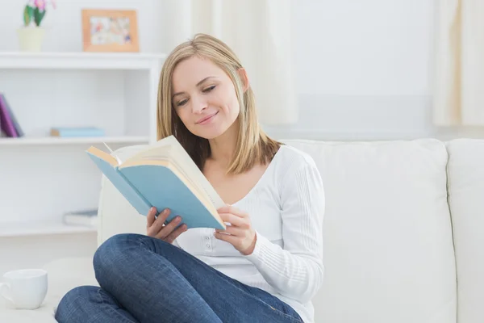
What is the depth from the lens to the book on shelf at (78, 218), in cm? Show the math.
Edge pixels: (62, 218), (97, 218)
Real size parallel to the image plane ≈ 13.4 cm
Size in the image = 97 - 62 = 35 px
Focal length ≈ 1280 px
Distance = focal length * real size / size in the image = 1280 * 13.4 / 35 = 490.1 cm
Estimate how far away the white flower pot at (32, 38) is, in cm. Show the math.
Edge pixels: (17, 34), (44, 34)
Real size parallel to the image plane ≈ 10.0 cm
Size in the image = 44 - 17 = 27 px
Distance = focal length * real size / size in the image = 1280 * 10.0 / 27 = 474.1 cm
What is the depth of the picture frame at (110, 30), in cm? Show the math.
Edge pixels: (82, 30), (138, 30)
Real size parallel to the image plane ≈ 21.8 cm
Size in the image = 138 - 82 = 56 px
Distance = focal length * real size / size in the image = 1280 * 21.8 / 56 = 498.3 cm
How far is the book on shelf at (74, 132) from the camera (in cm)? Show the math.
Edge pixels: (50, 132), (104, 131)
Real size parallel to the image plane ≈ 20.9 cm
Size in the image = sqrt((104 - 50)^2 + (132 - 131)^2) = 54 px
Distance = focal length * real size / size in the image = 1280 * 20.9 / 54 = 495.4 cm
